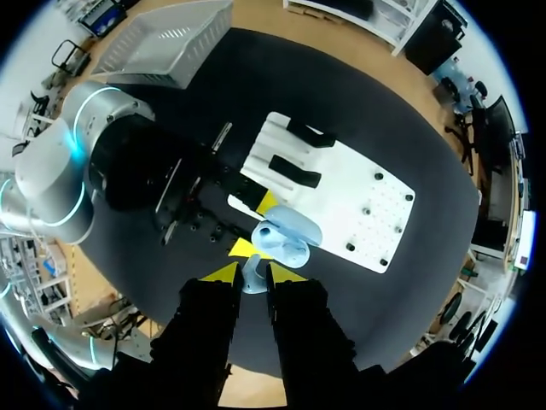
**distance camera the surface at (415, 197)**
0.244 metres

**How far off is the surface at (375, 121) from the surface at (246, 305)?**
0.390 metres

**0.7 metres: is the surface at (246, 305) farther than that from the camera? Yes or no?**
No

